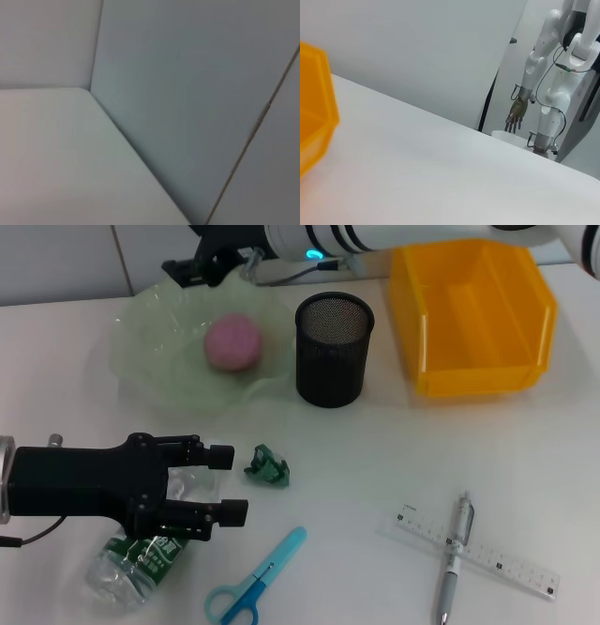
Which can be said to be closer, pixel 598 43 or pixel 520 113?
pixel 598 43

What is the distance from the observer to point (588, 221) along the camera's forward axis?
0.693 m

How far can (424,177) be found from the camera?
634 mm

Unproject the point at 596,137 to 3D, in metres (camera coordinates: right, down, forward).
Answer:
(0.565, 0.095, 2.137)

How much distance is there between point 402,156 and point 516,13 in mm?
314

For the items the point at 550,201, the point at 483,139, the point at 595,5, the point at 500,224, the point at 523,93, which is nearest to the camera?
the point at 500,224

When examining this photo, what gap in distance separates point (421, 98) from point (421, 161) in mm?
238

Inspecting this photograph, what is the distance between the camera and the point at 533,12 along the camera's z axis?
2709mm

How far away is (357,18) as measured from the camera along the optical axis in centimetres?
86.0

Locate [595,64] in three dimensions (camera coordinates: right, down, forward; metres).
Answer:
(0.531, -0.177, 2.017)

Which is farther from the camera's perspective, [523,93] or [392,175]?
[523,93]

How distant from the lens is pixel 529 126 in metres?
2.601

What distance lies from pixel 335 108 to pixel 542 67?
1982mm

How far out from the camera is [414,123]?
777 millimetres

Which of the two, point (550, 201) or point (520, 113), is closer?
point (550, 201)

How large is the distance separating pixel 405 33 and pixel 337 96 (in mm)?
163

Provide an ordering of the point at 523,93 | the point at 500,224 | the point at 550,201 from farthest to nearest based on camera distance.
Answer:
the point at 523,93 > the point at 550,201 > the point at 500,224

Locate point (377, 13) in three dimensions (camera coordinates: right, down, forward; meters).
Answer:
(-0.113, -0.157, 0.855)

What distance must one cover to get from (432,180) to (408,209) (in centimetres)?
8.5

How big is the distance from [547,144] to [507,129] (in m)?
0.731

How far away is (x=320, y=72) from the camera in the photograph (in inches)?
20.34

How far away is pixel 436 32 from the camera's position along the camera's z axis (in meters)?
0.858

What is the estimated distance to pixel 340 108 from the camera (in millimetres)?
733
